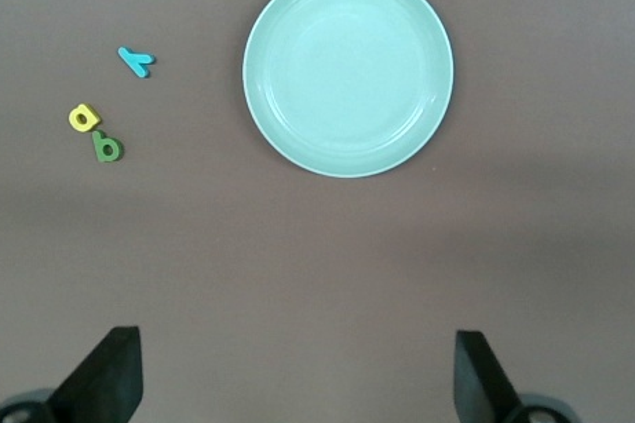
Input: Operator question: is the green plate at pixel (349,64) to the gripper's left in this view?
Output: No
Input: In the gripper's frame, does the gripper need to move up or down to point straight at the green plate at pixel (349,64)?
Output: It's up in the gripper's frame.
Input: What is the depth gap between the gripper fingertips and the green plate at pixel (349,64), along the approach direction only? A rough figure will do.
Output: I'd say 0.37 m.
